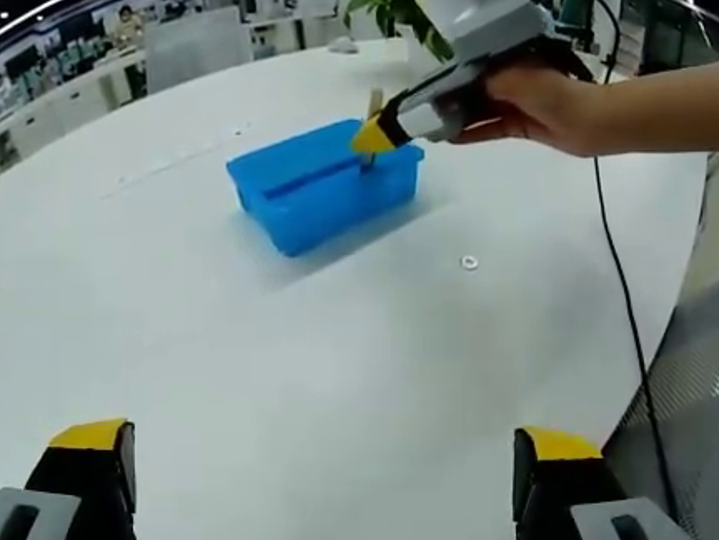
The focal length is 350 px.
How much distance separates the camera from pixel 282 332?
0.837 feet

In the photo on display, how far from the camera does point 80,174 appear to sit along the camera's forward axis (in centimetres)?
47.3

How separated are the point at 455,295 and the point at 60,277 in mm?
415

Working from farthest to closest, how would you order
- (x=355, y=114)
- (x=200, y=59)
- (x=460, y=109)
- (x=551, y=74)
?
(x=200, y=59), (x=355, y=114), (x=460, y=109), (x=551, y=74)

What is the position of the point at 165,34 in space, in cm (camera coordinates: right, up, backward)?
(-77.4, 96.7, -104.3)

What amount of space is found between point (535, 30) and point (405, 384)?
0.784ft

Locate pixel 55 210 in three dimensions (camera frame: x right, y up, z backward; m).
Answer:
(-0.474, 0.089, -0.396)

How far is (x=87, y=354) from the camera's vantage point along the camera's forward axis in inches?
9.15

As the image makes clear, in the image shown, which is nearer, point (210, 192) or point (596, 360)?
point (596, 360)

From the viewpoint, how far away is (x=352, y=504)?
0.171m

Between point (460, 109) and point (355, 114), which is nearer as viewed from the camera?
point (460, 109)

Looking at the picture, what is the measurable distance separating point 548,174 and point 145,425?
1.652 feet

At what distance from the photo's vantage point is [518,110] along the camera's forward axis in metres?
0.223

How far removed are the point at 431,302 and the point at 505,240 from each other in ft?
0.359

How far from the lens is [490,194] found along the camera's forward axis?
370 millimetres

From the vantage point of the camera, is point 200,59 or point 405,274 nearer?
point 405,274

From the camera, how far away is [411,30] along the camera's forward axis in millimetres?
582

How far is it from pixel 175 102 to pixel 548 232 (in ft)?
2.636

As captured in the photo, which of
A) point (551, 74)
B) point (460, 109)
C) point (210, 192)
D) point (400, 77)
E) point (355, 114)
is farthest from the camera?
point (400, 77)

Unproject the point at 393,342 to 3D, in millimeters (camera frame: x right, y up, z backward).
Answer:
(25, -52, -247)

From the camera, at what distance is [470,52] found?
178 millimetres

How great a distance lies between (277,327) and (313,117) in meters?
0.402

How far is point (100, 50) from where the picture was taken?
2814 mm
